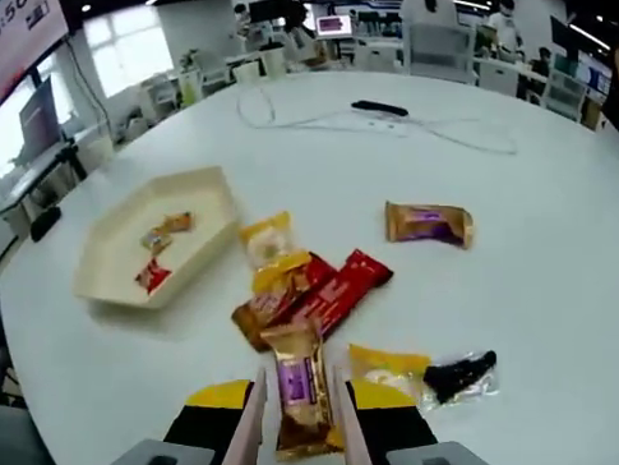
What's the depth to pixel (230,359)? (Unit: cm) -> About 16.4 cm.
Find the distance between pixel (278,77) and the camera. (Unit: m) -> It's roughly 0.843 m from the lens.
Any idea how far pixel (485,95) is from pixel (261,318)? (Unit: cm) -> Just about 87.8 cm.
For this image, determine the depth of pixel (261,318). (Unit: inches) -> 6.9 in from the camera.
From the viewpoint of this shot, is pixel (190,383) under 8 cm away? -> Nope
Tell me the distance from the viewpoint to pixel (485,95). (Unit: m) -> Close to 0.623 m.
